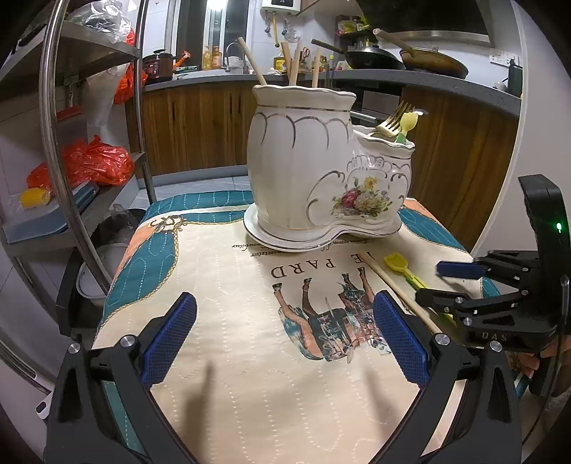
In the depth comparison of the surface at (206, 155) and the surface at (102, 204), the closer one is the surface at (102, 204).
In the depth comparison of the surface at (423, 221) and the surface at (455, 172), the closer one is the surface at (423, 221).
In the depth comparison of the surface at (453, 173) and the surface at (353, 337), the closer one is the surface at (353, 337).
